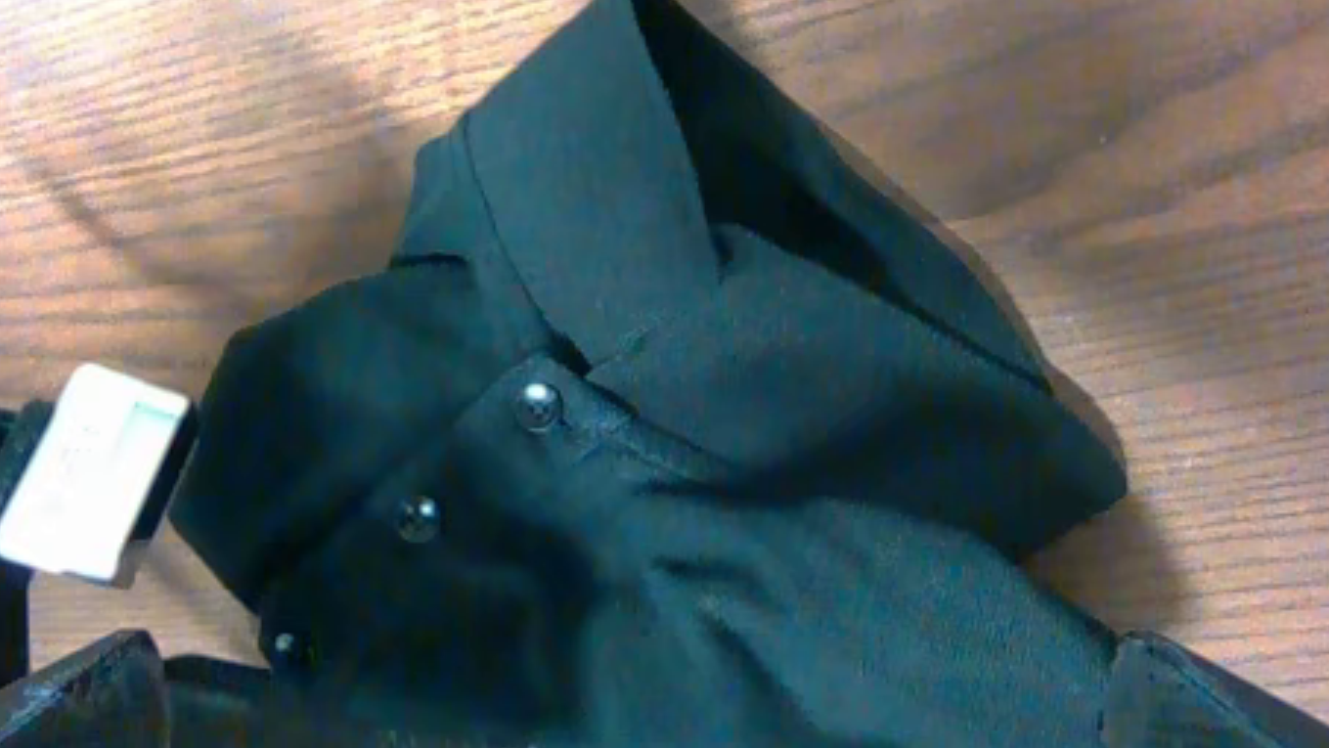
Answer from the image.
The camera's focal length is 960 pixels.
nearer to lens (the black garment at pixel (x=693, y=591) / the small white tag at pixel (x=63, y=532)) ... The small white tag
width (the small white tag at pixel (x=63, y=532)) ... 2.3 centimetres
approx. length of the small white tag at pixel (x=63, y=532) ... 4.2 centimetres
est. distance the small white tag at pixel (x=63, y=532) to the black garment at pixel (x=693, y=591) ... 14.2 centimetres
